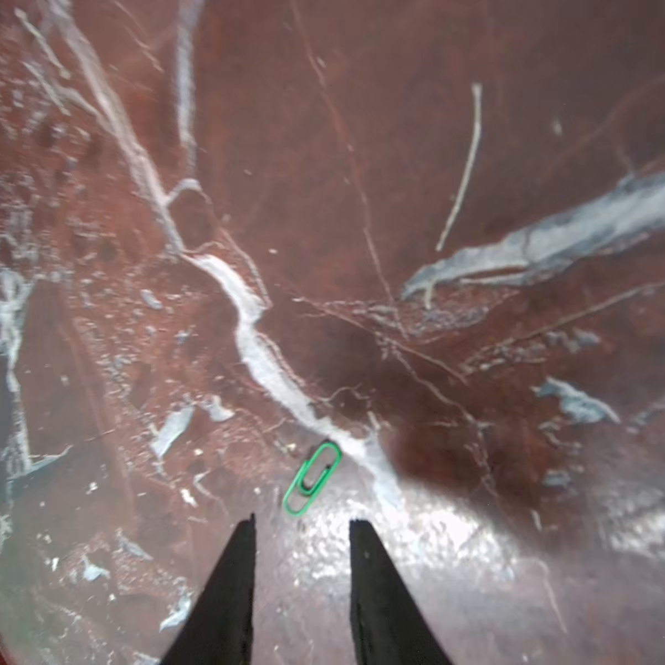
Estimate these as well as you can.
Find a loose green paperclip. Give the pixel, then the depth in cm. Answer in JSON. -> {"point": [312, 479], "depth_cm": 12.3}
